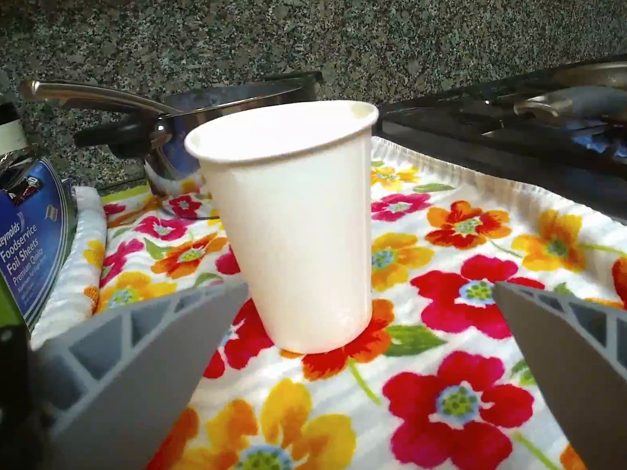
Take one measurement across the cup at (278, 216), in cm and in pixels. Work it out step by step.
True span: about 12.0 cm
Edges: (274, 342), (282, 105)
Apparent span = sqrt((282 - 274)^2 + (342 - 105)^2) = 237 px
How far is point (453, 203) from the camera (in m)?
0.31
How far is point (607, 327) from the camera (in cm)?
7.4
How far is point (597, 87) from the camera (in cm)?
24.5
